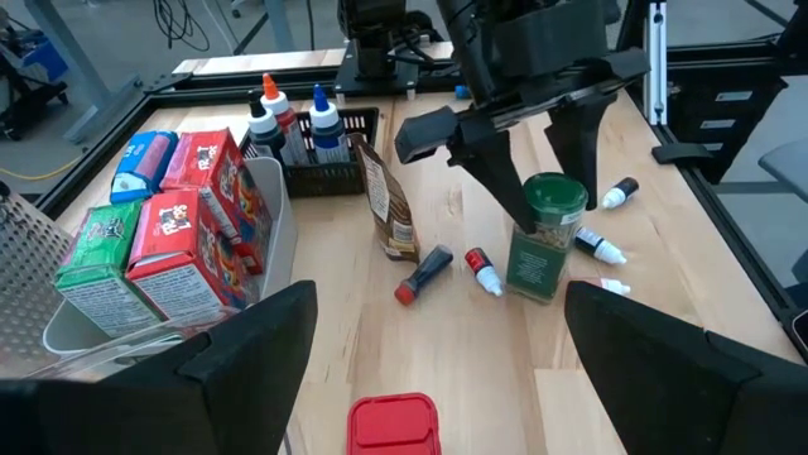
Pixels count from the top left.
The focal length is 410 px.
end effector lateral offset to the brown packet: left by 2.4 cm
